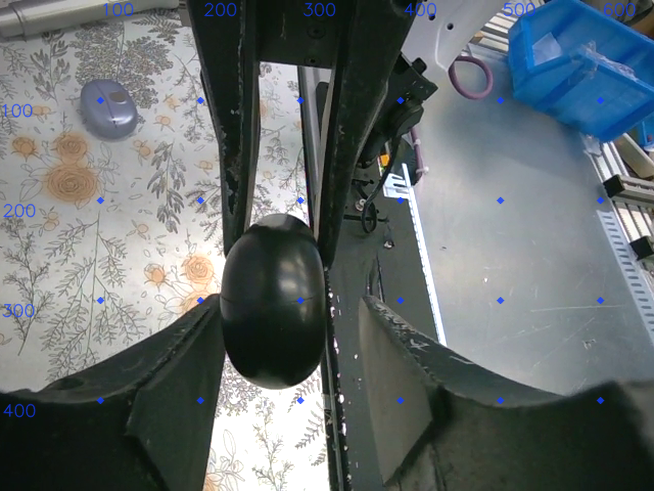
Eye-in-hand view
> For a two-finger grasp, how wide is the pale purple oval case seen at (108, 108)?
0.052 meters
